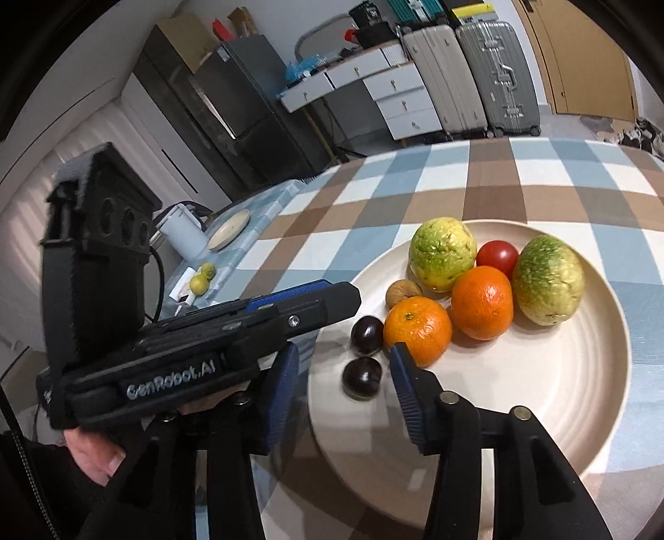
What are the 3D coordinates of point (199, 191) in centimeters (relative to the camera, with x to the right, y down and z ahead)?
(-182.5, -121.9, 269.4)

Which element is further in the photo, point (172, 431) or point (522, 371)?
point (522, 371)

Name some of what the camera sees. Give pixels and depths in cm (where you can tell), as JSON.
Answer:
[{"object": "cream plate", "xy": [560, 395]}, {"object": "white kettle", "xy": [182, 233], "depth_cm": 90.9}]

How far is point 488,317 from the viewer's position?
12.2 centimetres

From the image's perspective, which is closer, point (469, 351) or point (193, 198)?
point (469, 351)

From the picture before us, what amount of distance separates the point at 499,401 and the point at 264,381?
0.411 ft

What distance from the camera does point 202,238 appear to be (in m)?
0.989

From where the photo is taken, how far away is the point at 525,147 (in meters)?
0.251

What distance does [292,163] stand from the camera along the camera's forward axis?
2.052 meters

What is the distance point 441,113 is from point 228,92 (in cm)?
170.6

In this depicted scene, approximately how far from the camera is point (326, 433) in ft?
0.424

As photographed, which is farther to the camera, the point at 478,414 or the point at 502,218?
the point at 502,218

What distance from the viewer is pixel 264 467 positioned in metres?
0.154

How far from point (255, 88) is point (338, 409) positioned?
2.187m

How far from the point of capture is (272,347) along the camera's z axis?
0.106 meters

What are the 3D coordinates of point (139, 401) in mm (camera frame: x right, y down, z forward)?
(-71, 40, 60)

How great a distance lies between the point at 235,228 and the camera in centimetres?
82.2

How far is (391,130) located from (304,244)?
178.6cm
